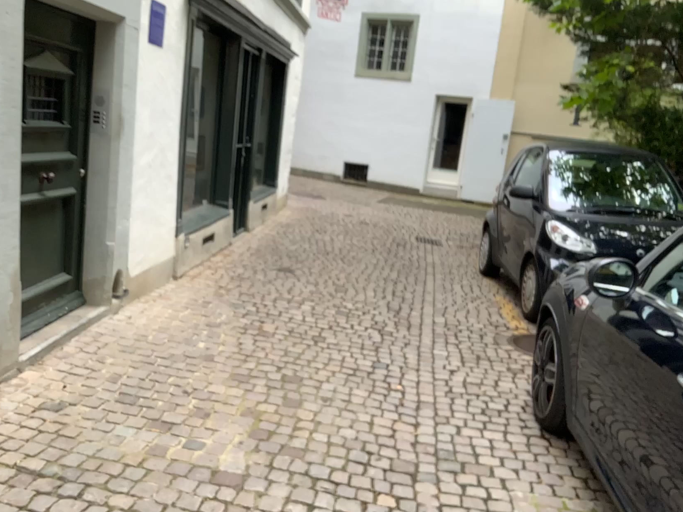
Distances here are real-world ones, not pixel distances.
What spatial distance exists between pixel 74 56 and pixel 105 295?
5.03 feet

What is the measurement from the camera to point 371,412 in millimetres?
3439

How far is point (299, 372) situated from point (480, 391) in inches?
41.8

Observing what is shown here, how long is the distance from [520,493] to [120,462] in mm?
1650

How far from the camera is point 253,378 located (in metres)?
3.64

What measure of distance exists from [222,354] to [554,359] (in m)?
1.87

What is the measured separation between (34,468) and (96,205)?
2.12m

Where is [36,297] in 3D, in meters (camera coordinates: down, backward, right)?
(0.24, -3.72, -1.73)

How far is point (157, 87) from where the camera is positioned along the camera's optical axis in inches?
190

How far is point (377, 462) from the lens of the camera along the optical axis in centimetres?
294

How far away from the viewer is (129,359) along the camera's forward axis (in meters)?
3.62

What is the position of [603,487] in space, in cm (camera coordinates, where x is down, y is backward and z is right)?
(100, -290, 114)

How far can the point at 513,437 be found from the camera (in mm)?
3328

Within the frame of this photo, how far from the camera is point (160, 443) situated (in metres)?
2.79

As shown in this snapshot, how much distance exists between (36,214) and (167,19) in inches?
74.0

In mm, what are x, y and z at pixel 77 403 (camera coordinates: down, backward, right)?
(680, -3021, -1219)

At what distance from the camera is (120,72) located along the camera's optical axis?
4217mm

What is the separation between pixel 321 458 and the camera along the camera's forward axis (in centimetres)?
288
